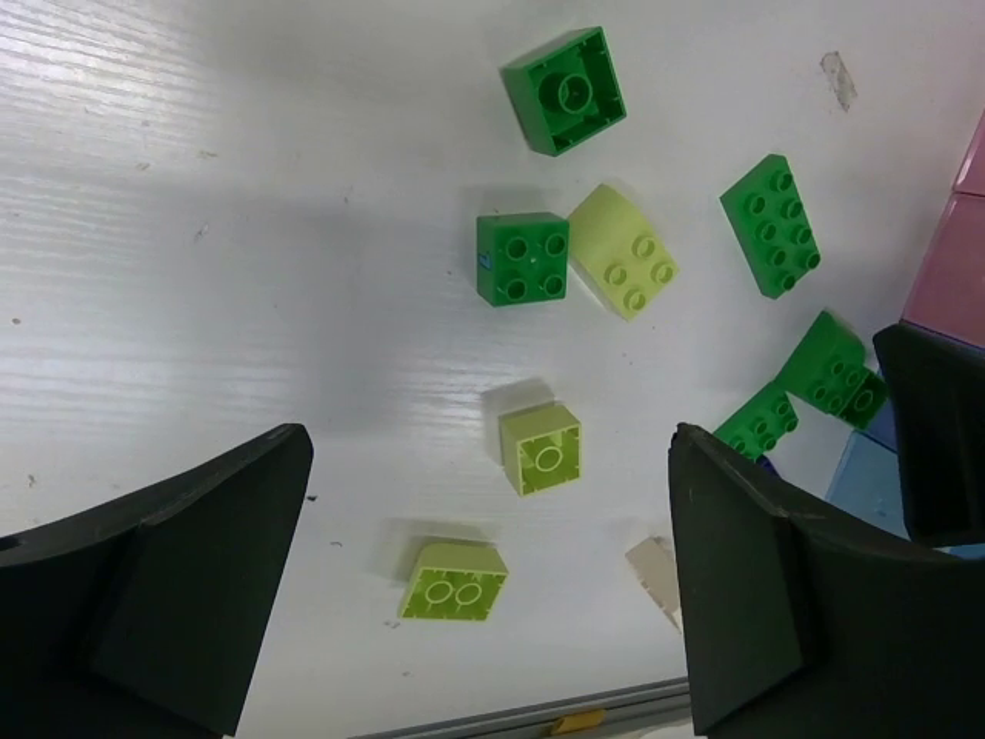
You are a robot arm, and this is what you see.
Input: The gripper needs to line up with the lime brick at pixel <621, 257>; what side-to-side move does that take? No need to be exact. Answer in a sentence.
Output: Relative to the jaws, the side-to-side position of the lime brick at pixel <621, 257> is 57 mm right.
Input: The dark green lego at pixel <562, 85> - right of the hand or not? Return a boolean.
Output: true
